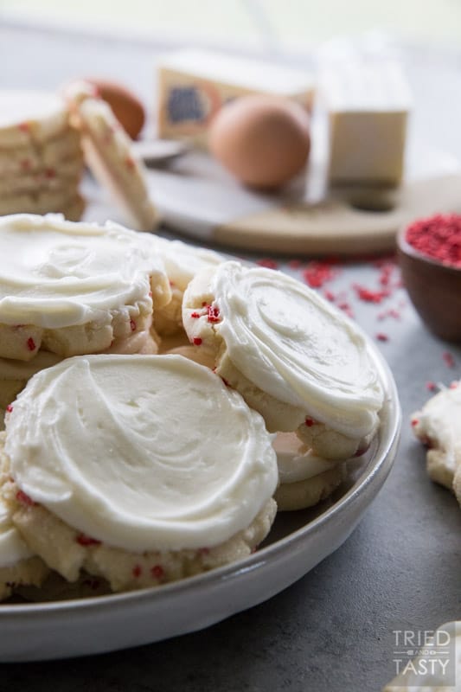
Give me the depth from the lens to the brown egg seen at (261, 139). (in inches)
24.1 inches or so.
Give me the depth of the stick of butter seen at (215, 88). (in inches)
26.3 inches or so.
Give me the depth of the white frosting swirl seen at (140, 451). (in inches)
14.0 inches or so.
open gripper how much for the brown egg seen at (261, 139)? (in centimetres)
Approximately 4.3 centimetres.
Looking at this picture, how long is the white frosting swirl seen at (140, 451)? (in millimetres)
I'd guess 75 millimetres.
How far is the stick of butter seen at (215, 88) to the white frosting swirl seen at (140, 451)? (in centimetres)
Close to 35.2 centimetres.
